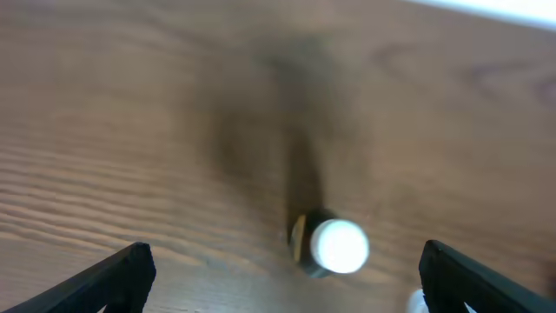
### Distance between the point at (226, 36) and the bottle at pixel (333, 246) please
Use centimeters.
It's about 25.7 cm.

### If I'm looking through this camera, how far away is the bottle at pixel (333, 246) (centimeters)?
It's about 16.0 cm away.

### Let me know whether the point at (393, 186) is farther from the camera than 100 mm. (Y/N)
Y

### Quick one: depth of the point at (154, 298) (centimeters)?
Close to 24.3 cm.

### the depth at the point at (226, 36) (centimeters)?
31.3 cm from the camera.

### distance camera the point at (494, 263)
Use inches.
Looks like 11.1 in.

